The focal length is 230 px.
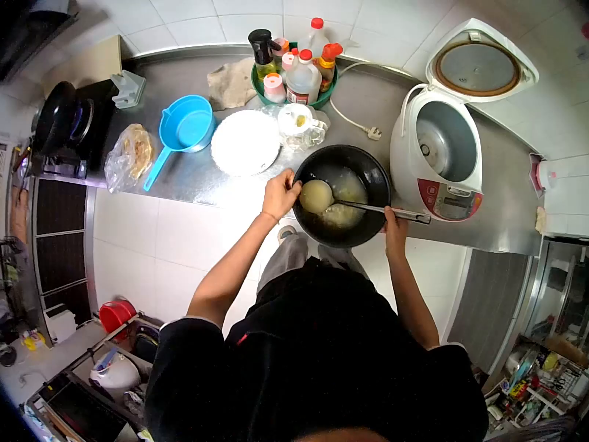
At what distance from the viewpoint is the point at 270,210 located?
43.9 centimetres

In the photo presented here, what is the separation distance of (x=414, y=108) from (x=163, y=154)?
683 mm

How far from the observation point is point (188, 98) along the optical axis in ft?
1.811

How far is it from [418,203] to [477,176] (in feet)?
0.767

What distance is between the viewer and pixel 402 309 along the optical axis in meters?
0.420

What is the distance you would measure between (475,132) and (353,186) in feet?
1.365

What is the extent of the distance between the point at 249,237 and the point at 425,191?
0.378 m

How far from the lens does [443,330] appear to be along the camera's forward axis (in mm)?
1624

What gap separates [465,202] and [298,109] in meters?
0.467

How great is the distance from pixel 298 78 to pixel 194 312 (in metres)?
0.541

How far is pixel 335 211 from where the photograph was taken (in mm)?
620

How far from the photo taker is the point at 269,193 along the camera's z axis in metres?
0.454

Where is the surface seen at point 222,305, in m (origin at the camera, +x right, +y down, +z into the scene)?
(-0.130, 0.150, 0.371)

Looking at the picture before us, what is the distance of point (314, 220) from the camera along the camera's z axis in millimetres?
603

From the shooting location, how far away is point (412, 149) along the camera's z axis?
0.449m

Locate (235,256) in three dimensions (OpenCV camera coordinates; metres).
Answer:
(-0.105, 0.063, 0.392)

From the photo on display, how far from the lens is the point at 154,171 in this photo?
21.45 inches

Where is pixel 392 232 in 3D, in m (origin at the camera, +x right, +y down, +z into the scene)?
(0.205, 0.024, 0.446)
